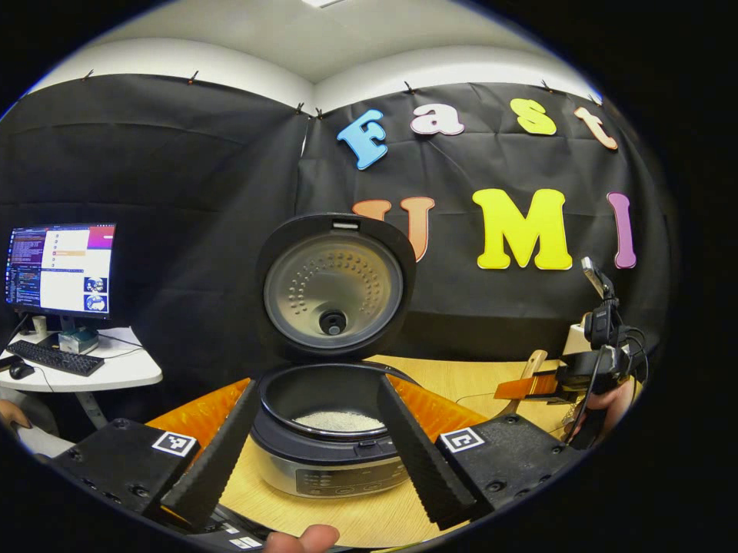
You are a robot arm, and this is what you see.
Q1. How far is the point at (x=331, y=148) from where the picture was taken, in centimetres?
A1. 100.5 centimetres

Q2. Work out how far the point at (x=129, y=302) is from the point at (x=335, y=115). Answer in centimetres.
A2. 134.0 centimetres

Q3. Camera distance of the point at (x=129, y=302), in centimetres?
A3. 55.2 centimetres

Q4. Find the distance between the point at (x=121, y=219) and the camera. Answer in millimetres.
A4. 479 millimetres

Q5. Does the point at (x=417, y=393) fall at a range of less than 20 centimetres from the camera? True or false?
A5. True

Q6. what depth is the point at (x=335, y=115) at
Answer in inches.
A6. 39.3 inches

